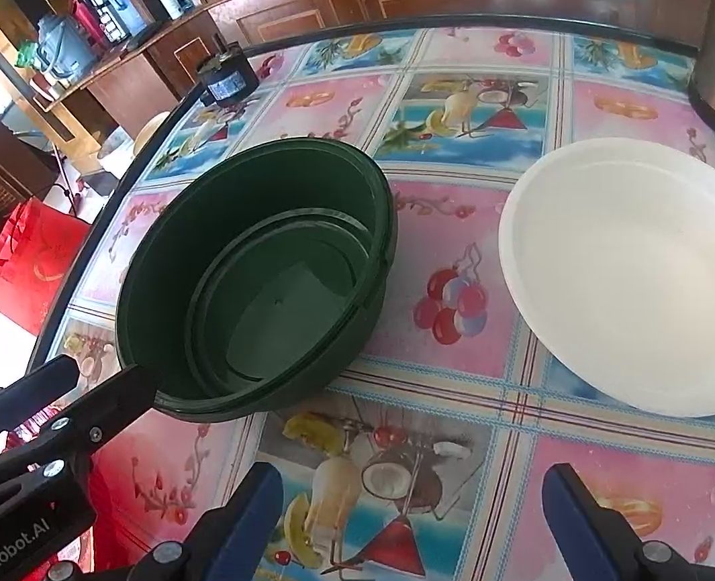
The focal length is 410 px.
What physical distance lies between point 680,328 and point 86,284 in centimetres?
48.6

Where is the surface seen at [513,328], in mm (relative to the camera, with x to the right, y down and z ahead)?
(79, 18, 198)

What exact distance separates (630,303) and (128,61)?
1503mm

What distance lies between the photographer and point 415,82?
33.6cm

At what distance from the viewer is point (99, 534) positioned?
204 mm

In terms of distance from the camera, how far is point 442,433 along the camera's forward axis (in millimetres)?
183

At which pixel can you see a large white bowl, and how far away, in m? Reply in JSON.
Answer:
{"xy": [640, 272], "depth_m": 0.186}

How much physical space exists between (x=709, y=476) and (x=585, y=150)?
17.5 cm

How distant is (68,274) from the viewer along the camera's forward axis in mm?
386

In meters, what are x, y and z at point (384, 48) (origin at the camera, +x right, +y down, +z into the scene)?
(0.019, -0.259, 0.385)

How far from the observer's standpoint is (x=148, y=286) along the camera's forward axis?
23.9 cm

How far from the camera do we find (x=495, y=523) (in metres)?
0.155

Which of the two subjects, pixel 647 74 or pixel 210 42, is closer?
pixel 647 74

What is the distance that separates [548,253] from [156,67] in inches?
55.44

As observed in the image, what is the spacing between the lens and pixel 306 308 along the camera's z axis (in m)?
0.244

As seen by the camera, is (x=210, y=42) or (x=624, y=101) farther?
(x=210, y=42)

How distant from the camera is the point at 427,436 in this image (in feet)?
0.607

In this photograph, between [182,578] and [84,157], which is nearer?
[182,578]
